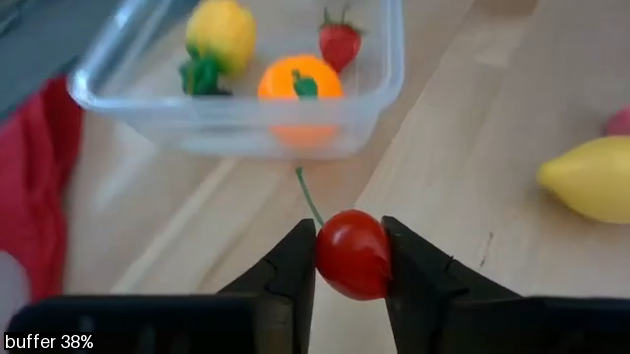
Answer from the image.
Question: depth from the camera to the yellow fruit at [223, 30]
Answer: roughly 22.2 centimetres

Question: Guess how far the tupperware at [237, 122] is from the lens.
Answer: roughly 14.9 centimetres

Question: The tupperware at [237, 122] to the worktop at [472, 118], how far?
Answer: roughly 15.5 centimetres

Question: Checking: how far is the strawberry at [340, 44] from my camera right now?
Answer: roughly 22.7 centimetres

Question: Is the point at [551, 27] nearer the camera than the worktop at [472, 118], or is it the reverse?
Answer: the worktop at [472, 118]

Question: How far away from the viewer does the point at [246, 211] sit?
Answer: roughly 19.1 centimetres

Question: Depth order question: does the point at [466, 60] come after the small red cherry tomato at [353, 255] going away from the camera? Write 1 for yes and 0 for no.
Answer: 1

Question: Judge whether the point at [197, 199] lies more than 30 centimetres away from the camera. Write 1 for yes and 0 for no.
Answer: 0

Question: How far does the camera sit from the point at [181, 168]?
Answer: roughly 21.2 centimetres

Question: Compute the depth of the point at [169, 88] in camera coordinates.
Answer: roughly 25.3 centimetres

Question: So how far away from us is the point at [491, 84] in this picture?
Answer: roughly 22.6 centimetres

